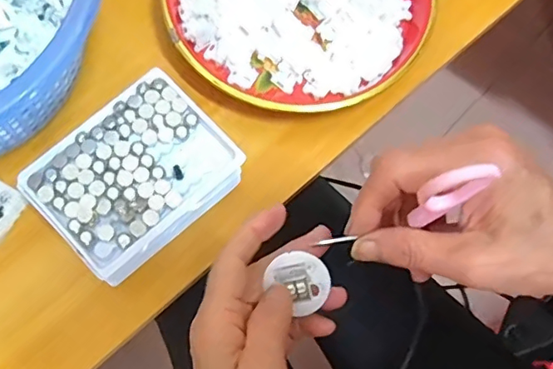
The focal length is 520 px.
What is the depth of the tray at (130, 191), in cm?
38.6
